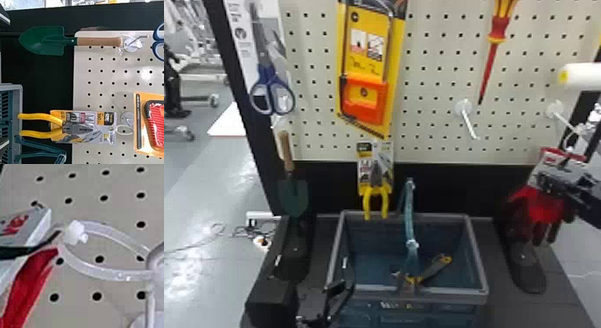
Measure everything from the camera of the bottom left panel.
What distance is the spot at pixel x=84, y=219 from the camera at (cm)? It's about 26 centimeters away.
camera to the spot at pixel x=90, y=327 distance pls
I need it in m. Roughly 0.20 meters from the viewpoint.
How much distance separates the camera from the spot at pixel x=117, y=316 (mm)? Maybe 202 millimeters.
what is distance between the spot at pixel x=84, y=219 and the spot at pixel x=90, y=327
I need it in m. It comes to 0.09 meters.
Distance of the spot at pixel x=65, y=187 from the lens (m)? Close to 0.28 meters.
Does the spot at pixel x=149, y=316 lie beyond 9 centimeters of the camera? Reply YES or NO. YES
